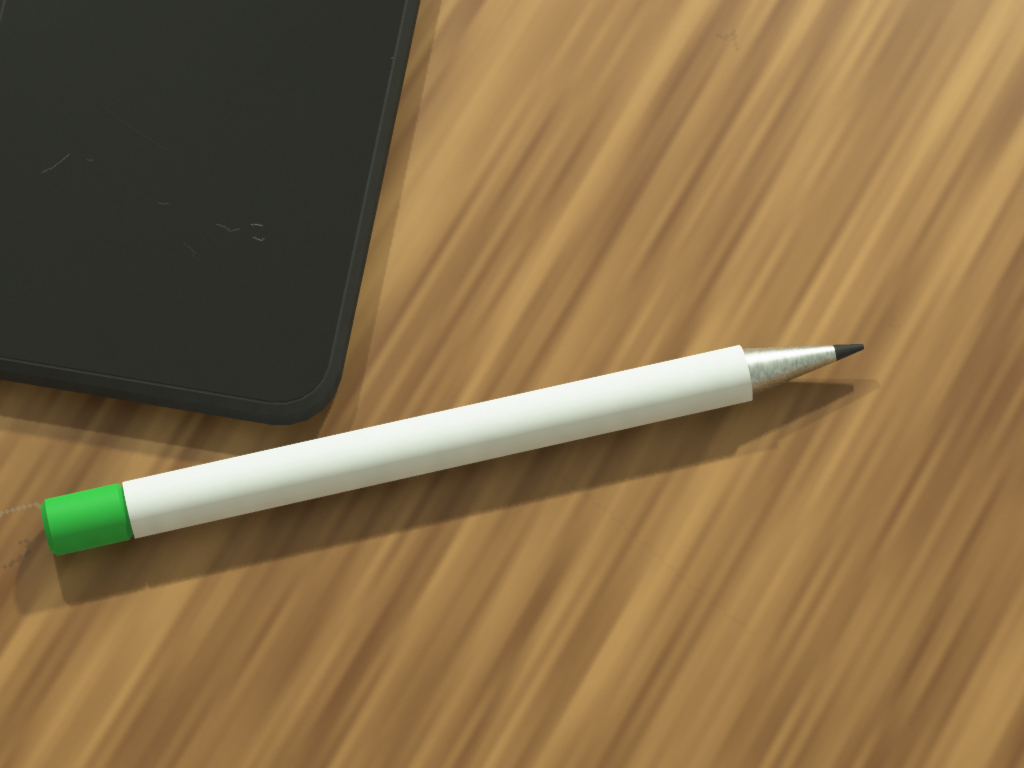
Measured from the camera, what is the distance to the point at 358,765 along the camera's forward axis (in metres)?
0.581

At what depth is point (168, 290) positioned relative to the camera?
0.603 m

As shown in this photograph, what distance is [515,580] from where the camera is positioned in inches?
23.34

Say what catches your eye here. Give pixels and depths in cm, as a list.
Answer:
- pen (424, 444): 59.1 cm

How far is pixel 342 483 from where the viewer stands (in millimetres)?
591

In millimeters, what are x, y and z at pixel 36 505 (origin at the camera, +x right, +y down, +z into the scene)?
(-84, 21, 598)

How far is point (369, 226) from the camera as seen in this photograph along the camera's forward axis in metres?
0.609

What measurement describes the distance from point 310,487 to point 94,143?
3.03 inches

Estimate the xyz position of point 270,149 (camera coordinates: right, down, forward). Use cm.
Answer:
(-4.4, -4.2, 61.3)

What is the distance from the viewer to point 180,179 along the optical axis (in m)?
0.611

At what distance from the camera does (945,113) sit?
0.624 m

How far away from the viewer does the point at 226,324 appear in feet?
1.972

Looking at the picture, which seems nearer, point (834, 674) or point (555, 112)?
point (834, 674)

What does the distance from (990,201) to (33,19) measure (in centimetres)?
17.8

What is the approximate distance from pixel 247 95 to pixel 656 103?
75 millimetres

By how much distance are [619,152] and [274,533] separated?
95 millimetres
